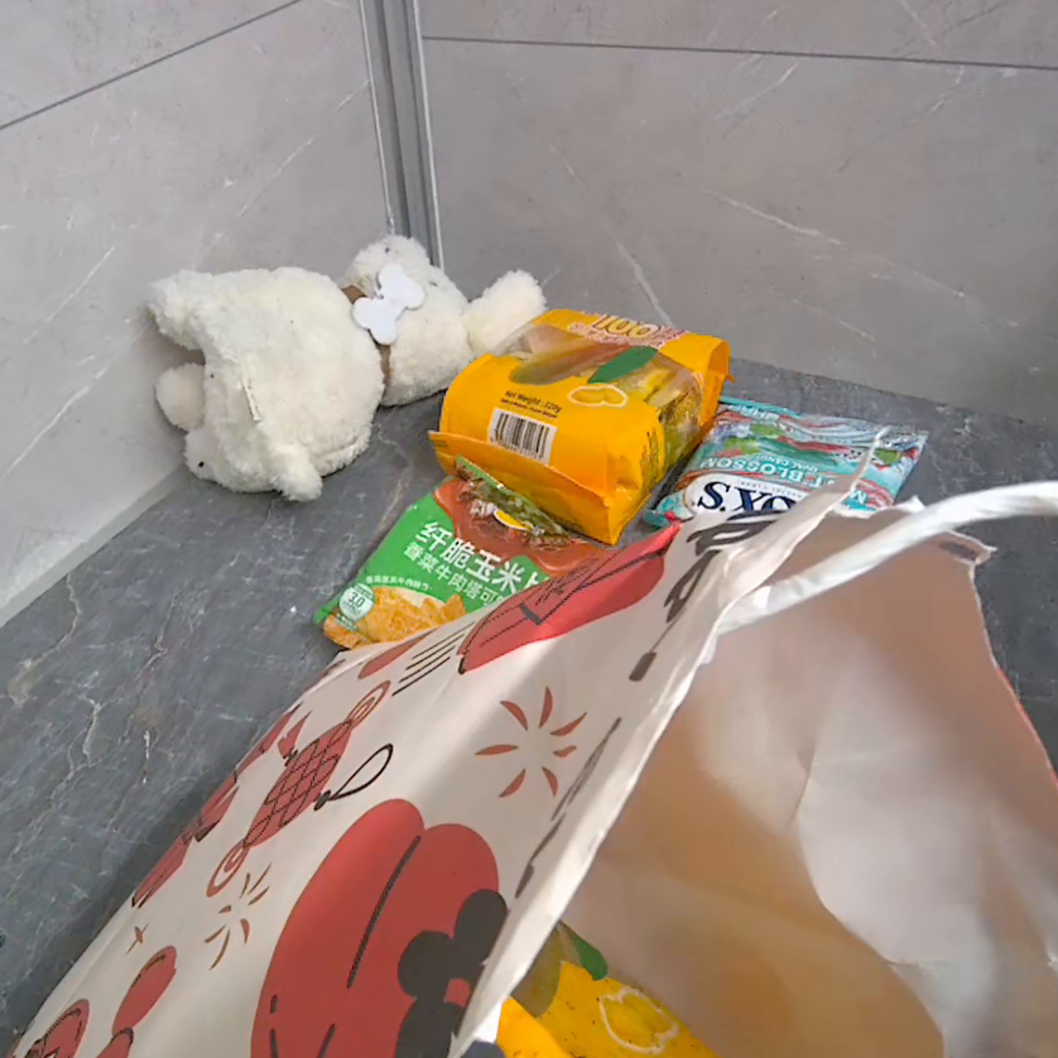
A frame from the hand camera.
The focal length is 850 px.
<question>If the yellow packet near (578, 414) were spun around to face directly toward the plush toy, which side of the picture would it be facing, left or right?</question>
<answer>left</answer>
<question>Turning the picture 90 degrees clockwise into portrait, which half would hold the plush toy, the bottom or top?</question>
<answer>top</answer>
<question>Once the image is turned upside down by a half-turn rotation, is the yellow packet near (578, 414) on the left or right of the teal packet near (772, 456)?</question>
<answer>right</answer>
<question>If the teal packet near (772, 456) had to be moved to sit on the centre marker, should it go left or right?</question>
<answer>left</answer>
